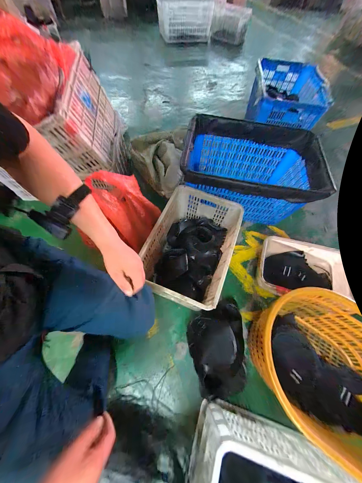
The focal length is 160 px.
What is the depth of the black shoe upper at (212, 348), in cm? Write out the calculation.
Edges: (221, 299), (234, 394)
Real size ≈ 44.5 cm
Size in the image = √((234 - 221)² + (394 - 299)²) = 96 px
Distance = focal length · real size / size in the image = 160 · 44.5 / 96 = 74.2 cm
